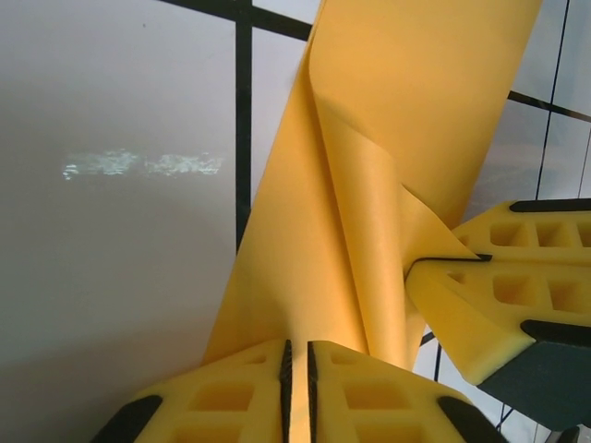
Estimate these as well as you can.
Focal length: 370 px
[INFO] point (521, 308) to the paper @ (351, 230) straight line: 2.0 in
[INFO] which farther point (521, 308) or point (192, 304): Point (521, 308)
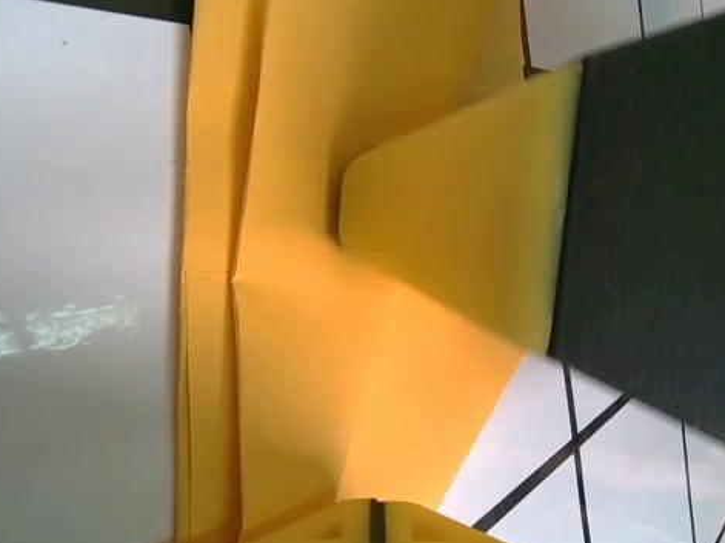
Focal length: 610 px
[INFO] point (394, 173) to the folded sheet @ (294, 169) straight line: 0.6 in
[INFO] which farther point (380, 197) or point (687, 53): Point (380, 197)
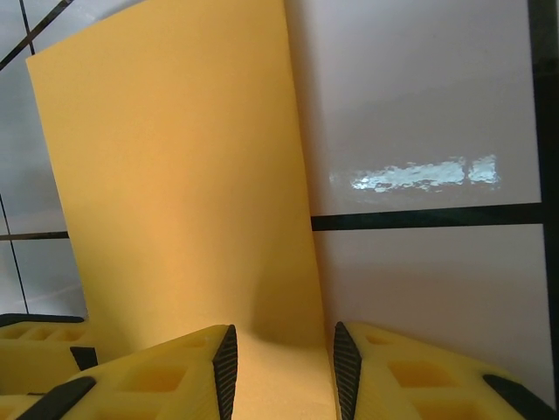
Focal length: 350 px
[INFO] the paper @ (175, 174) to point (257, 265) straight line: 1.5 in
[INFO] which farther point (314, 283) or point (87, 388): Point (314, 283)
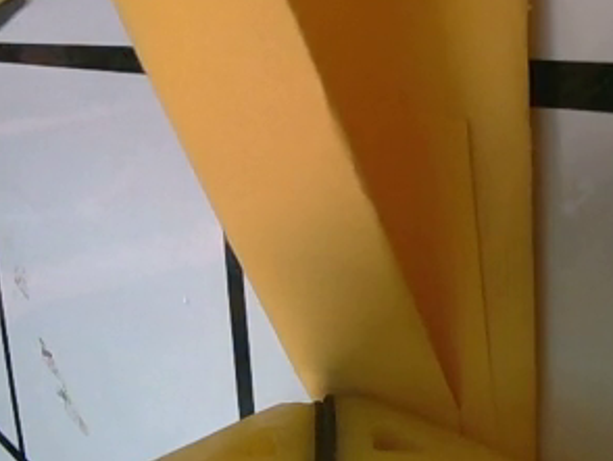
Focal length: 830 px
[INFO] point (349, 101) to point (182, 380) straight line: 2.9 in
